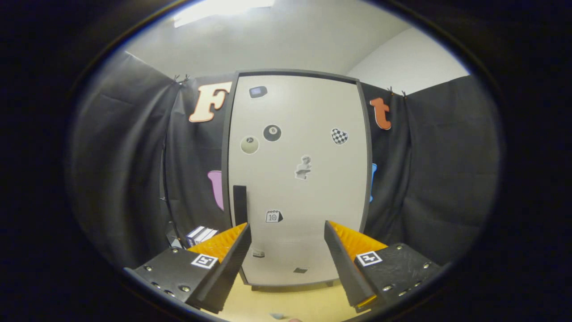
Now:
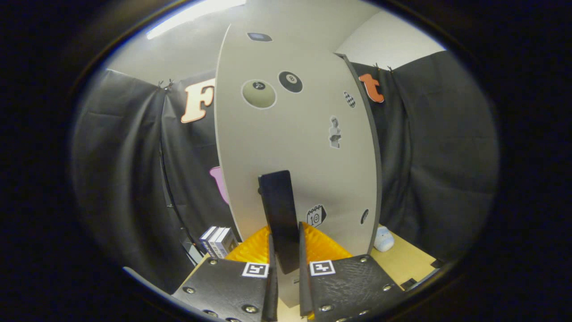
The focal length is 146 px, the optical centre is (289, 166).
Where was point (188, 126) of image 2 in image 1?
[195, 126]
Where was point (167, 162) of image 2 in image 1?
[169, 157]
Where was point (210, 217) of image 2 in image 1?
[200, 216]
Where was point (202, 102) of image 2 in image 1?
[212, 104]
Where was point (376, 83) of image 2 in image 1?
[386, 109]
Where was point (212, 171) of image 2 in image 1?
[209, 174]
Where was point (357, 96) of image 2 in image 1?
[359, 129]
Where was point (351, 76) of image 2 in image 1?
[358, 102]
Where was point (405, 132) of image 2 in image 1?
[405, 162]
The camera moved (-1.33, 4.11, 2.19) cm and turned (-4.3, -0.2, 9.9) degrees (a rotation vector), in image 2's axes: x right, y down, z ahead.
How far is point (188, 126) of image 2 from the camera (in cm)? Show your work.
In image 1: (195, 126)
Lens distortion: too large to triangulate
Estimated depth ≈ 68.5 cm
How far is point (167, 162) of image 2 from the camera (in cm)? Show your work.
In image 1: (169, 157)
Lens distortion: too large to triangulate
Estimated depth ≈ 67.1 cm
